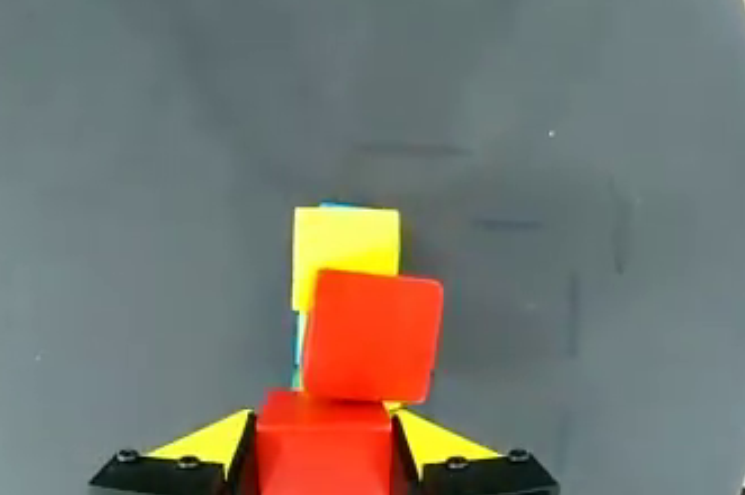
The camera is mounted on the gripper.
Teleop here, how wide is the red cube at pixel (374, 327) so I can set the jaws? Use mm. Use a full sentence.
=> For the red cube at pixel (374, 327), the width is 29 mm.
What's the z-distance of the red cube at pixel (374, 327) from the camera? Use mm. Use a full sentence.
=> From the lens, the red cube at pixel (374, 327) is about 106 mm away.
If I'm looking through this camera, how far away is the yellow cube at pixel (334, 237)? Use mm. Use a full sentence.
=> Judging by eye, the yellow cube at pixel (334, 237) is 135 mm from the camera.
